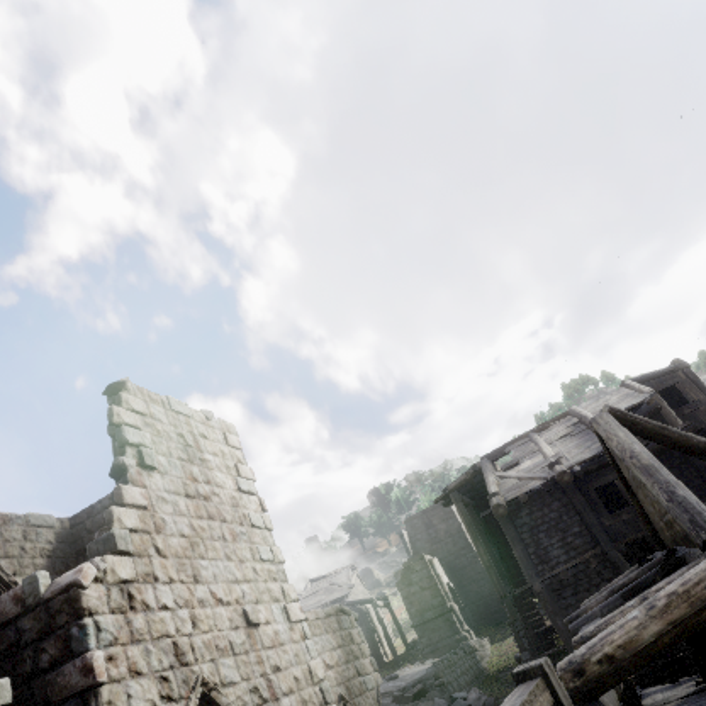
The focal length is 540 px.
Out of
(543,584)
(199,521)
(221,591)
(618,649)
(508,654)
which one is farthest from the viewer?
(508,654)

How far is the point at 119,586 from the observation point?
7.16 m

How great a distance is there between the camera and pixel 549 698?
14.0 ft

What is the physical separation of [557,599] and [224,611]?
14.3 meters

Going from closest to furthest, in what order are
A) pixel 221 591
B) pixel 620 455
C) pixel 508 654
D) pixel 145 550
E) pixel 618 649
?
1. pixel 618 649
2. pixel 145 550
3. pixel 221 591
4. pixel 620 455
5. pixel 508 654

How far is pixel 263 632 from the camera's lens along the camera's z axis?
9.72m

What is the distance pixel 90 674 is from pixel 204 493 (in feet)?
15.5

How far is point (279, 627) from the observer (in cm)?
1029

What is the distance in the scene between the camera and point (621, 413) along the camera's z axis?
41.6 ft

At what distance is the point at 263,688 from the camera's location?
8.79 meters

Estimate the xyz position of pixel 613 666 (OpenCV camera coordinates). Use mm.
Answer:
(2572, 3175, 5523)

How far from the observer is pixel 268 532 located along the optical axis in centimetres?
1214

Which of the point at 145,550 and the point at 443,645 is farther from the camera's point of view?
the point at 443,645

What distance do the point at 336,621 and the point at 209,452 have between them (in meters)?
7.21

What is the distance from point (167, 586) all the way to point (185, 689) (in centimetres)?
151

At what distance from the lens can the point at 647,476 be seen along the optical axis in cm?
969

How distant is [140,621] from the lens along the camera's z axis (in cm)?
713

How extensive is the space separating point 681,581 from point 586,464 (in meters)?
15.9

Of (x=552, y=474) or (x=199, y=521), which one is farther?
(x=552, y=474)

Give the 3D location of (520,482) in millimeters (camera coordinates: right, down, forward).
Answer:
(6325, 5192, 21470)

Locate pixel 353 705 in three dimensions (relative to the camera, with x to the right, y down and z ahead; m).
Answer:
(-0.02, 9.20, 13.50)

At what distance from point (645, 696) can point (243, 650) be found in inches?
504

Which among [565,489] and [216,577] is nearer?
[216,577]
